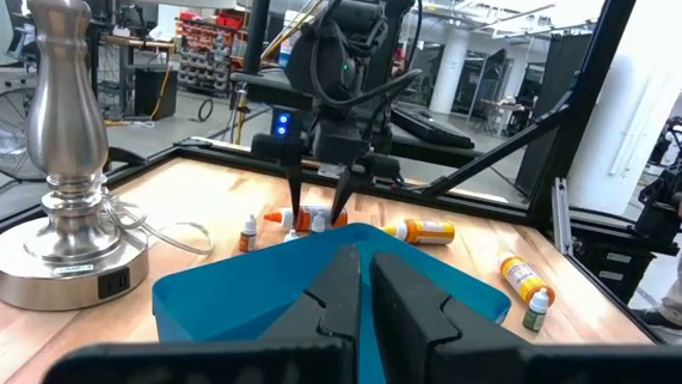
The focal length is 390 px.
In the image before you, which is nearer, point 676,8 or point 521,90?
point 676,8

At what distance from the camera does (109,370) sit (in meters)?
0.035

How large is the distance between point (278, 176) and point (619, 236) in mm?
760

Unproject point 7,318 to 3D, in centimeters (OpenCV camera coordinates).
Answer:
(-30.2, 11.5, 34.0)

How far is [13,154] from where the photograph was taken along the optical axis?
7.623 ft

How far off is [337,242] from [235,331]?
0.150 m

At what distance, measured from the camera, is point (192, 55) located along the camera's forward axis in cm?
448.1

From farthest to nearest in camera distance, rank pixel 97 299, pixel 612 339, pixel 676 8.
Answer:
pixel 676 8
pixel 612 339
pixel 97 299

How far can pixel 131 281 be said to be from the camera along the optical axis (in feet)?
1.305

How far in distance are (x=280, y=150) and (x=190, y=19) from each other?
4.559 metres

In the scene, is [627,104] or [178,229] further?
[627,104]

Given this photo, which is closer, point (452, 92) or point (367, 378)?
point (367, 378)

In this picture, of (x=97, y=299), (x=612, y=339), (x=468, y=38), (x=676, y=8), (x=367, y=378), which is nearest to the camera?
(x=367, y=378)

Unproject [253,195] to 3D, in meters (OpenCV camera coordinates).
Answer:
(-0.164, 0.007, 0.722)

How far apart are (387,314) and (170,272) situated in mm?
424

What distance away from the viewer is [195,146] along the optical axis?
900 millimetres

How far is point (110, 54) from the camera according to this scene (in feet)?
12.153

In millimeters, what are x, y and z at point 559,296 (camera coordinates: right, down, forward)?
(333, 158, 589)

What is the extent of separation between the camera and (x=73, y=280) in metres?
0.353

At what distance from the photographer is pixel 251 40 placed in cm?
111.2

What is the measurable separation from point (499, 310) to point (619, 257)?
0.698 meters

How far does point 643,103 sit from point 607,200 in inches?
31.14

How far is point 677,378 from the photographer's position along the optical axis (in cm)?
3.8
